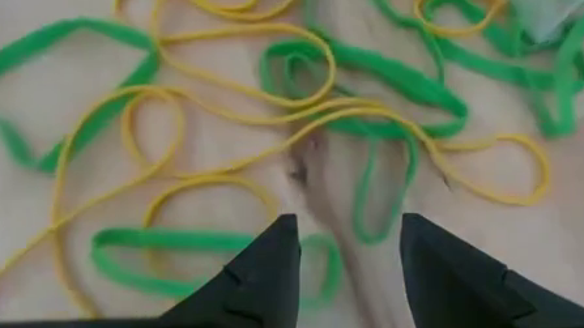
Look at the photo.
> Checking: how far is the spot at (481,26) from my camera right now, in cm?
16.6
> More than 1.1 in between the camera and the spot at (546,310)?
yes
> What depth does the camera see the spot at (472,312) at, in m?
0.068
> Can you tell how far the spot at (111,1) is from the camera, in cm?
15.9
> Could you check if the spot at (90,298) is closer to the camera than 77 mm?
no
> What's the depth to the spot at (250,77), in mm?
154
